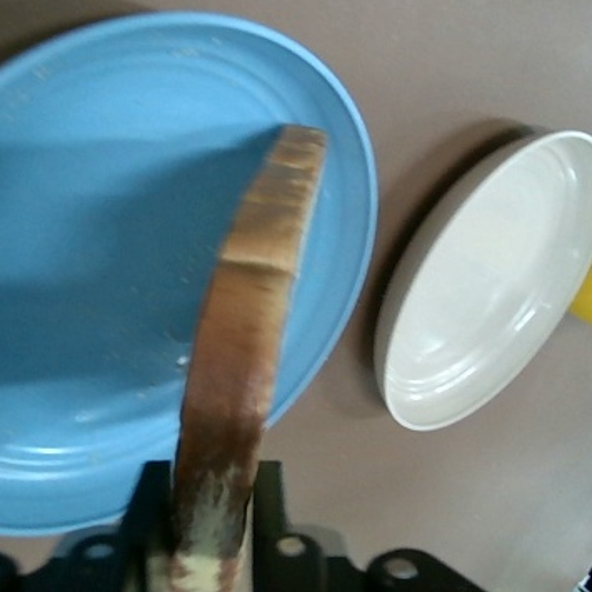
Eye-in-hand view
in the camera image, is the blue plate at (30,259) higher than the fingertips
Yes.
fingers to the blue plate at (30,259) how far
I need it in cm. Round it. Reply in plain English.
That's about 10 cm.
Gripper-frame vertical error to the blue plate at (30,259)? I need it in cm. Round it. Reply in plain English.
Move 6 cm up.
